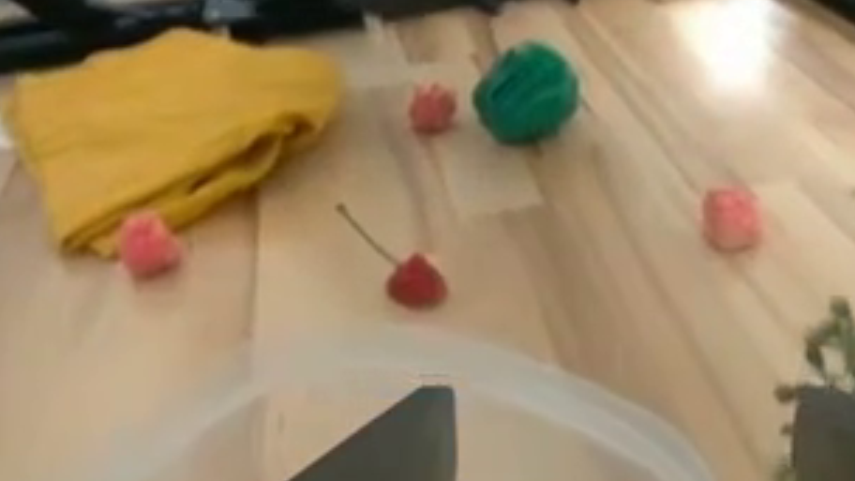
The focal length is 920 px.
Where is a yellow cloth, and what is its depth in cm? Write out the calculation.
Location: (156, 127)
Opposite edges: (35, 179), (333, 59)
Size in the image = √((333 − 35)² + (179 − 59)²) = 321 px
Physical size ≈ 16.8 cm
Distance from the camera = focal length × physical size / size in the image = 920 × 16.8 / 321 = 48.1 cm
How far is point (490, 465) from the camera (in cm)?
30.1
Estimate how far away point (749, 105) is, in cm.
51.9
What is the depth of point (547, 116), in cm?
48.3
